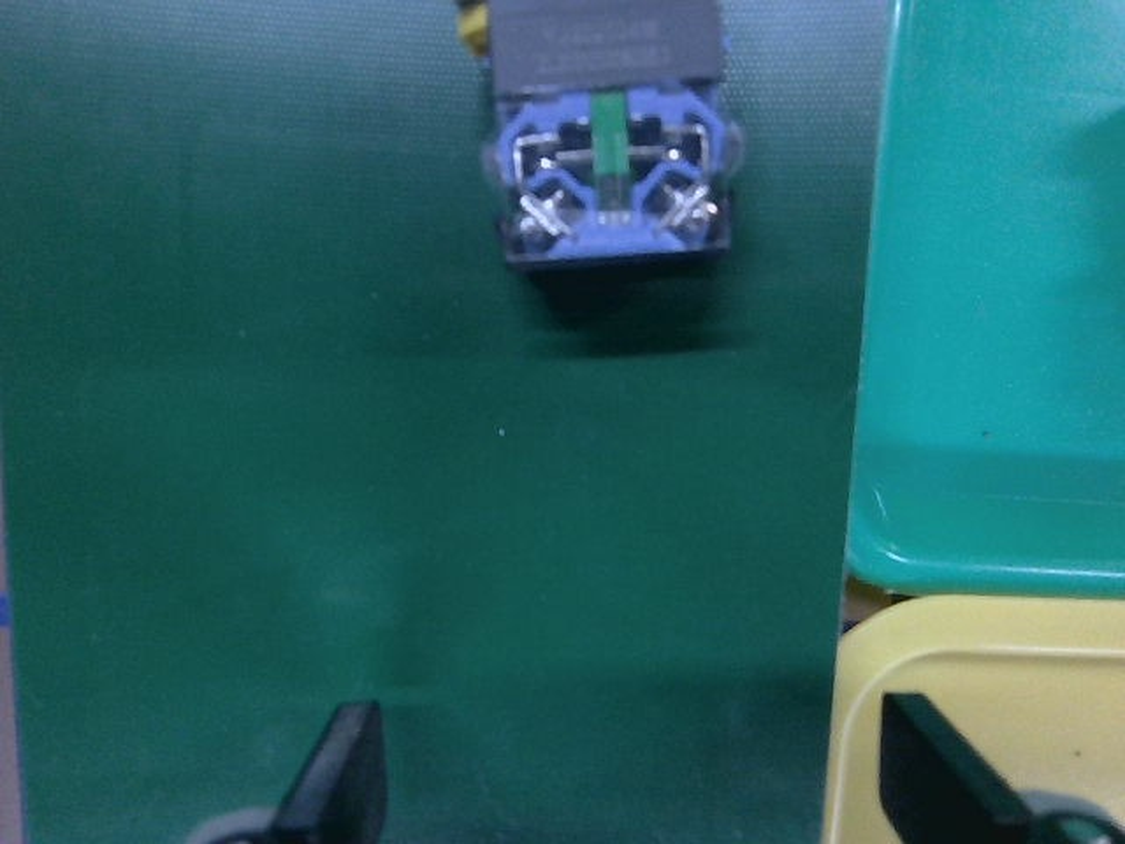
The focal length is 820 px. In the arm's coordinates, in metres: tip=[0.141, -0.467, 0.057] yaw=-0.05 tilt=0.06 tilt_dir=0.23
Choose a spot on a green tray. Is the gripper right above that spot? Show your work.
Green tray: at (990, 475)
Spot straight below the gripper: (626, 716)
Offset right in the image: about 0.105 m
Offset up in the image: about 0.035 m
Image right, in the arm's axes = (cos(yaw), sin(yaw)) = (cos(-0.05), sin(-0.05)) = (0.999, -0.050)
Image up, in the arm's axes = (-sin(yaw), cos(yaw)) = (0.050, 0.999)
Move = offset right * image right + offset up * image up = 0.105 * (0.999, -0.050) + 0.035 * (0.050, 0.999) = (0.107, 0.030) m
Target = tip + move = (0.141, -0.467) + (0.107, 0.030) = (0.248, -0.437) m
Distance to move = sqrt(0.107^2 + 0.030^2) = 0.111 m
Lined up (within 0.02 m)? 0.111 >= 0.02, so no
